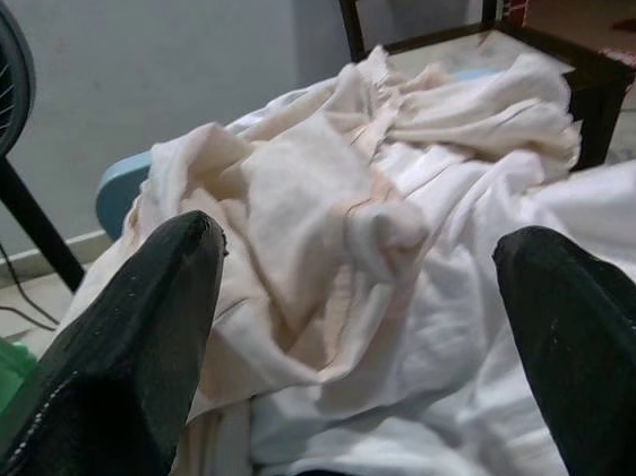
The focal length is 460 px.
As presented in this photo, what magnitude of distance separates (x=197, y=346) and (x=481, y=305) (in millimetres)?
100

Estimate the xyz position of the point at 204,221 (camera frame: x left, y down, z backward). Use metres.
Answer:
(0.025, -0.004, -0.103)

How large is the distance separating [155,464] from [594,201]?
6.17 inches

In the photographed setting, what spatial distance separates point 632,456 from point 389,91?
0.745 ft

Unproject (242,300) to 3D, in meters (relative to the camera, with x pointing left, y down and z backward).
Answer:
(0.024, 0.020, -0.148)

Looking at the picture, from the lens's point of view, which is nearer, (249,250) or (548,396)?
(548,396)

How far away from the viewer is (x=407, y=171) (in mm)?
198

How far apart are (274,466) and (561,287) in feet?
0.435

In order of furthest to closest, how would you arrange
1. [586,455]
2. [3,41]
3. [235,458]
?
[3,41] > [235,458] > [586,455]

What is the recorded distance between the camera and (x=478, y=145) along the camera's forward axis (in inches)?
8.44

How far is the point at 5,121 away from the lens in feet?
1.640

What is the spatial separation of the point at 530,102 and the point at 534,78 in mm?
21

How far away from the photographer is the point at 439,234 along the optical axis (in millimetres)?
162

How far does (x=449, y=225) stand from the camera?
0.163 metres

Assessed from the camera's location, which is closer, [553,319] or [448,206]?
[553,319]

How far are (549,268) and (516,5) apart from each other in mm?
1289

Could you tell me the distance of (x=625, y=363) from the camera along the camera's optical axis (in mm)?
62

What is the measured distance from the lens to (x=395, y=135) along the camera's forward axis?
0.225m

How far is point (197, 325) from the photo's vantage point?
0.084 meters

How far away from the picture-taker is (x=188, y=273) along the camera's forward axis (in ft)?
0.261

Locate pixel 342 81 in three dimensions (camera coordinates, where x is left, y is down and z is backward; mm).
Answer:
(-14, -89, -258)

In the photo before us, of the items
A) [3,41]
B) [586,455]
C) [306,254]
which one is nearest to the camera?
[586,455]
